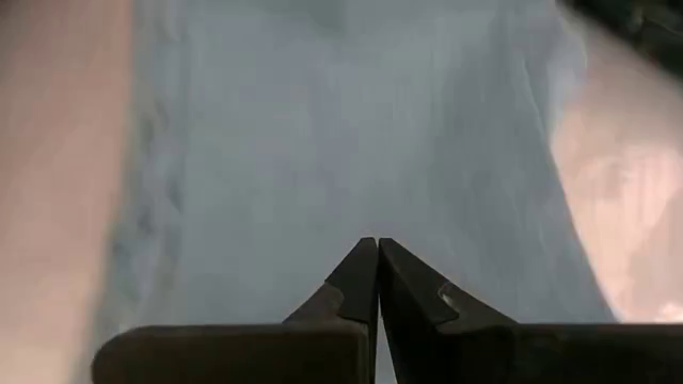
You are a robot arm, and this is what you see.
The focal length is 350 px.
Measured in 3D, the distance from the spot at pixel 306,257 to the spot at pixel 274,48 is 132 mm.
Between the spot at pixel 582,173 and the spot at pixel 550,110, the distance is 46 mm.
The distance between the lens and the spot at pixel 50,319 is 166 mm.
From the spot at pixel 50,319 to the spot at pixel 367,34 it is 237 mm.
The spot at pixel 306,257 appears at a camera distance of 186 mm.
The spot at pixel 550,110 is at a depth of 226 mm.
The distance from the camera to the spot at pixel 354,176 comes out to 200 mm.
